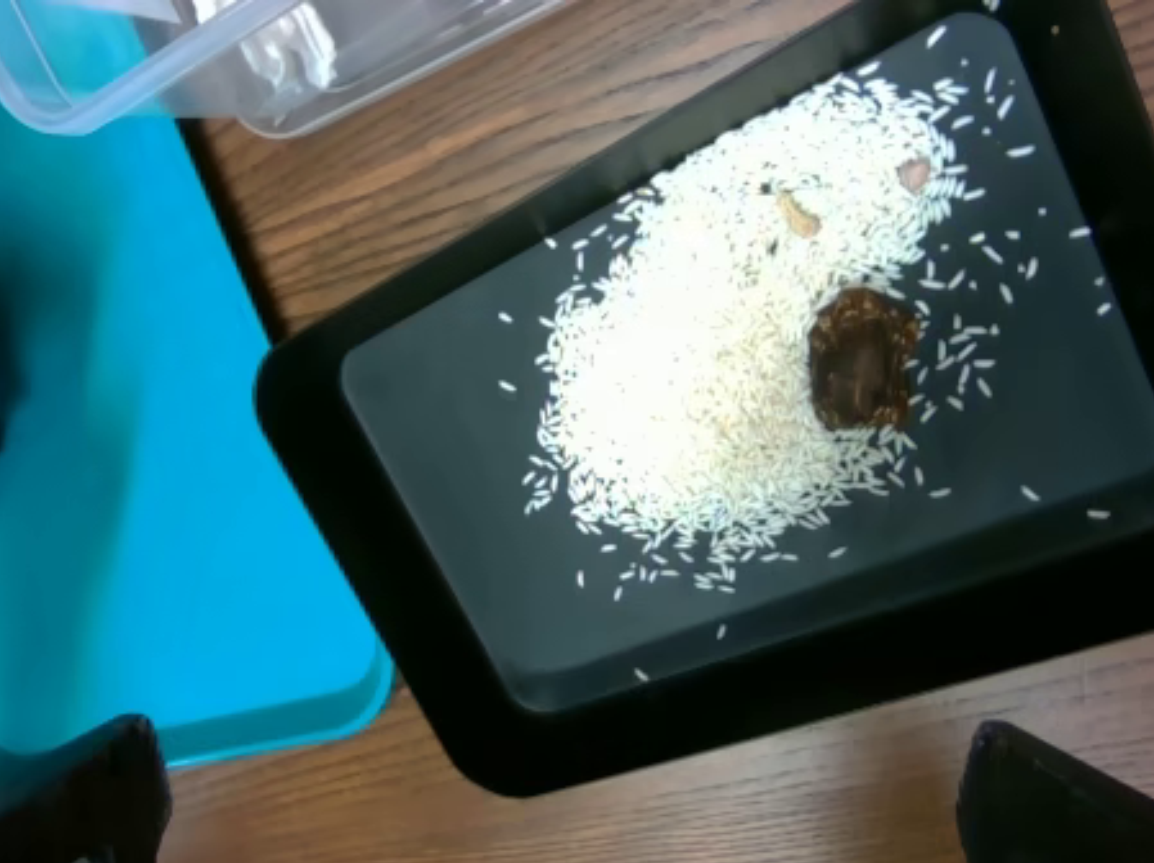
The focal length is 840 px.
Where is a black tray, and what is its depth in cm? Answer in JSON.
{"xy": [985, 581], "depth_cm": 27.3}
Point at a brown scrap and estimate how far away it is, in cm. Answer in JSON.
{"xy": [864, 332], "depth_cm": 24.6}
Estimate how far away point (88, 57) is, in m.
0.22
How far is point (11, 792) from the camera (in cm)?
7.3
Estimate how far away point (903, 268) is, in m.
0.25
